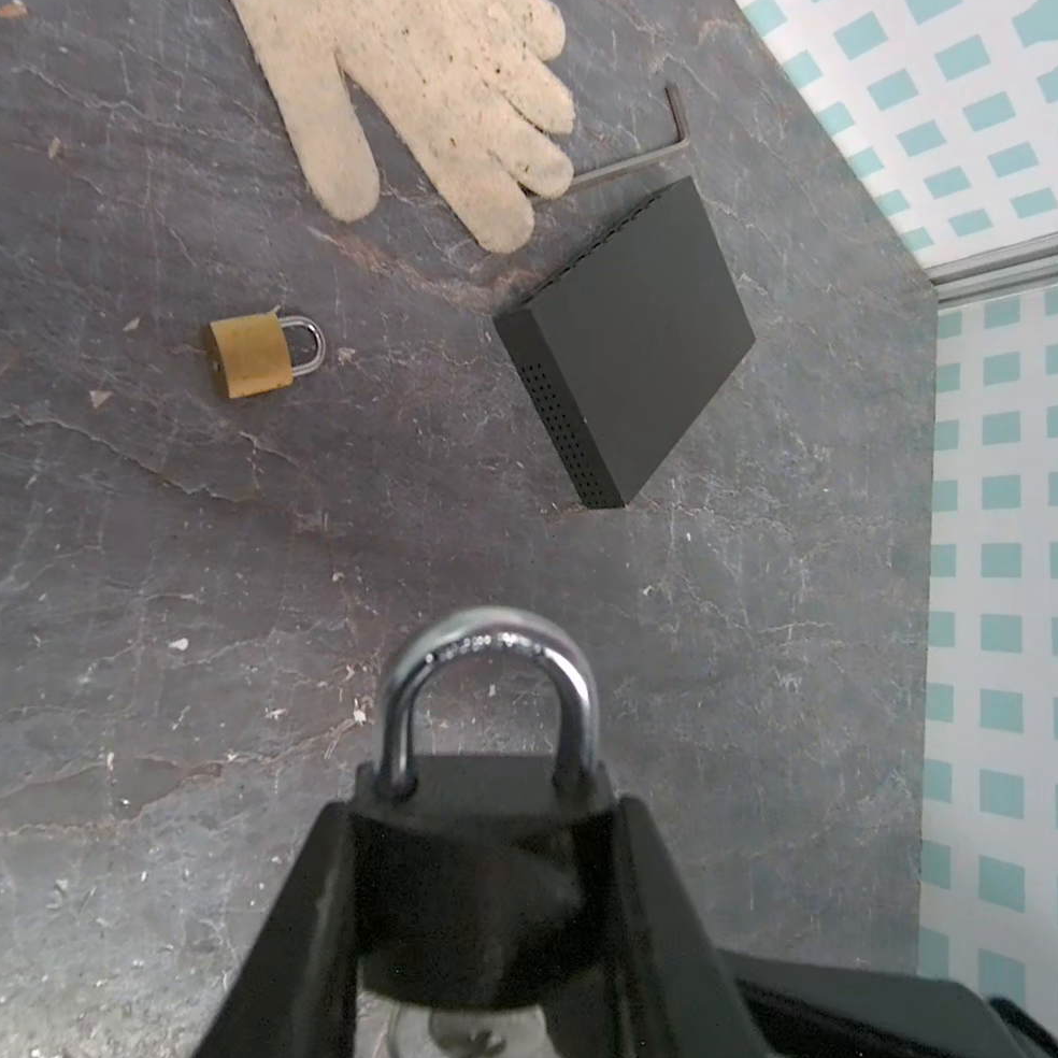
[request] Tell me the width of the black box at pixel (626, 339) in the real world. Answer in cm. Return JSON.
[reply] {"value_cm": 10.5}
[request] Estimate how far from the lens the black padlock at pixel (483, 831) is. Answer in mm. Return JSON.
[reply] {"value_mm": 81}
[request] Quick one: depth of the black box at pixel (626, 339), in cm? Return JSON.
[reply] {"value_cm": 35.0}
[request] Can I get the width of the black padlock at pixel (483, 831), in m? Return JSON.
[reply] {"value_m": 0.031}
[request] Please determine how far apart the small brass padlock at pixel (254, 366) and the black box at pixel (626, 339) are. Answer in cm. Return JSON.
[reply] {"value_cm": 18.4}
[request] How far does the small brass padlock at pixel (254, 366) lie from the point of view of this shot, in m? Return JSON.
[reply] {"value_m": 0.243}
